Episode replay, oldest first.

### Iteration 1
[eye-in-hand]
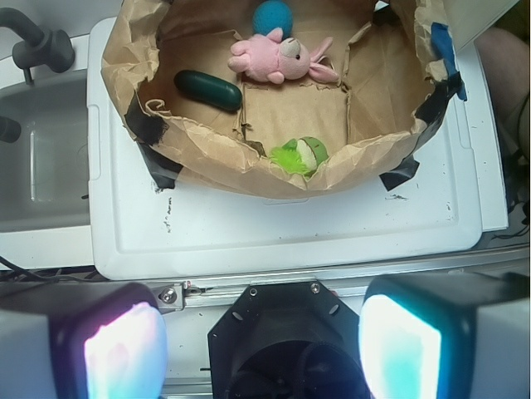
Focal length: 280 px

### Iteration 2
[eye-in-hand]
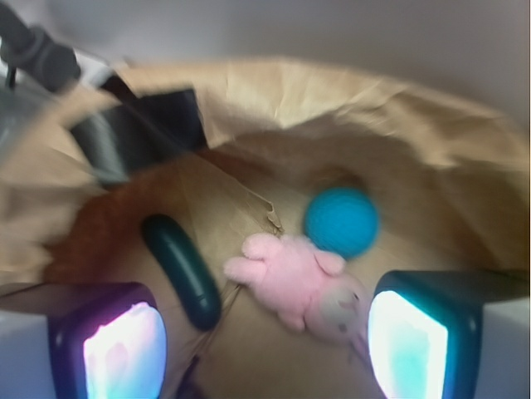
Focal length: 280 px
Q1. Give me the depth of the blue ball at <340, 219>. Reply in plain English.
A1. 142 millimeters or so.

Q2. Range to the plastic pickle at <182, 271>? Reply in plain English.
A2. I'd say 151 millimeters.

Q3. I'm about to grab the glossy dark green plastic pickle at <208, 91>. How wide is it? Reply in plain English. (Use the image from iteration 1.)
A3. About 28 millimeters across.

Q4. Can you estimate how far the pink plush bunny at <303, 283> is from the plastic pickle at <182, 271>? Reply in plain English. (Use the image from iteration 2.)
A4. Around 66 millimeters.

